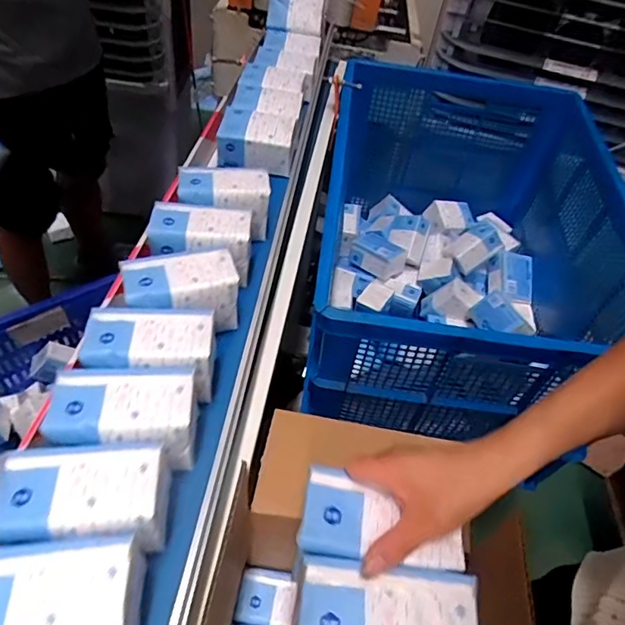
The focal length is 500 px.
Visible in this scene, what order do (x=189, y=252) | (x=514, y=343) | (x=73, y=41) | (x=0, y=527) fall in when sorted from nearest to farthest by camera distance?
(x=0, y=527)
(x=189, y=252)
(x=514, y=343)
(x=73, y=41)

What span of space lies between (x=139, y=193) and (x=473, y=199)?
108.9cm

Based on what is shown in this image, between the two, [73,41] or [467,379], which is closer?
[467,379]

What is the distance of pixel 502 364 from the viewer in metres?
0.735

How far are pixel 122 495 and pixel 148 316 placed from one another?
0.174 meters

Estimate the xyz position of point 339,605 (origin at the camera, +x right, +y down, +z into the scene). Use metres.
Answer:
(0.018, 0.192, 0.337)

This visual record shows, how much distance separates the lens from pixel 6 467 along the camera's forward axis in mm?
387

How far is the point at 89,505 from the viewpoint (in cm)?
38.1

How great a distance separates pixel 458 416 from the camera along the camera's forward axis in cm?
91.1

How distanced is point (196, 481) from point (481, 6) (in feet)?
3.657

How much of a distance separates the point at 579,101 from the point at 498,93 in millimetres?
176

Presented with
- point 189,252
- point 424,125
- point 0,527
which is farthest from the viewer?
point 424,125

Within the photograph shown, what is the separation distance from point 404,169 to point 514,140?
28.1 cm

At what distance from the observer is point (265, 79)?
858mm

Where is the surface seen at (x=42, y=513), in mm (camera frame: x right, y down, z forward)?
(-199, 147, 375)

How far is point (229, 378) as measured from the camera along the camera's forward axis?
0.577 m

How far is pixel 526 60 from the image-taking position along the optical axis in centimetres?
110.6

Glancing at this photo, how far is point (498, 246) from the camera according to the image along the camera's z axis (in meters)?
1.191

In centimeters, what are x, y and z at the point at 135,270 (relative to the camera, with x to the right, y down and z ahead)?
(-18.7, -4.5, 53.0)

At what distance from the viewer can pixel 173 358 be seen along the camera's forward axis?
0.472 metres

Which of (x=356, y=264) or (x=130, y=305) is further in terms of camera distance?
(x=356, y=264)

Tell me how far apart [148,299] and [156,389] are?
0.355ft

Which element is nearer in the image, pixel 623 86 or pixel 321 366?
pixel 321 366
